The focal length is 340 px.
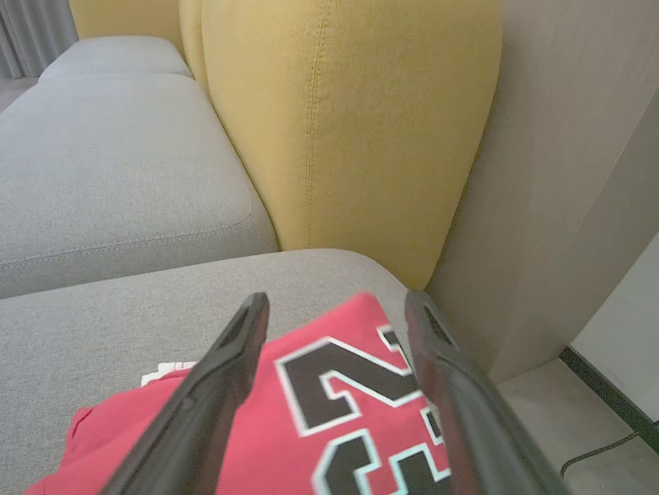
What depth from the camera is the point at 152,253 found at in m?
0.471

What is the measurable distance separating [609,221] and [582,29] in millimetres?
244

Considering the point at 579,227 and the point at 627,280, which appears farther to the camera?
the point at 627,280

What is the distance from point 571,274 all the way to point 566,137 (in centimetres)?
21.2

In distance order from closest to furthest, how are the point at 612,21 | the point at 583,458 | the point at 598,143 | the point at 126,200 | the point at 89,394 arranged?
1. the point at 89,394
2. the point at 612,21
3. the point at 598,143
4. the point at 126,200
5. the point at 583,458

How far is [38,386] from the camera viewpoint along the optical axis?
0.768 ft

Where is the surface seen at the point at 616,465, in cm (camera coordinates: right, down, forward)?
(51.0, 38.6, 54.4)

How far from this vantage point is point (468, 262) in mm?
610

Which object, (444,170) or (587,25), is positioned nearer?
(587,25)

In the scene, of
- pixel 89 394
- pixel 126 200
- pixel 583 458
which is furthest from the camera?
pixel 583 458

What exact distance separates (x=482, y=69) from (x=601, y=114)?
0.494 ft

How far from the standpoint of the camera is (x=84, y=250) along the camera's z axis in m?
0.443

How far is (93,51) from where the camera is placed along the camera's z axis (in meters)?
1.541

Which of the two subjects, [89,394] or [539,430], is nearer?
[89,394]

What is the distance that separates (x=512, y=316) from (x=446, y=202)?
0.223 m

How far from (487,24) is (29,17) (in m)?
3.566

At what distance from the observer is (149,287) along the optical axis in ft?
1.140

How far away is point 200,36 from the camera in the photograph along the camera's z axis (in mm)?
1331

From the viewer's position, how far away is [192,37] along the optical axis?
1.381 m

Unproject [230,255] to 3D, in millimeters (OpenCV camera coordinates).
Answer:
(-152, 13, 520)

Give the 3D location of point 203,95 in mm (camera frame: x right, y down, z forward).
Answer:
(-396, -475, 1098)

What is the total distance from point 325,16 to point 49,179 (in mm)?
477

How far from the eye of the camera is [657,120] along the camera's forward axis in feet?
1.208
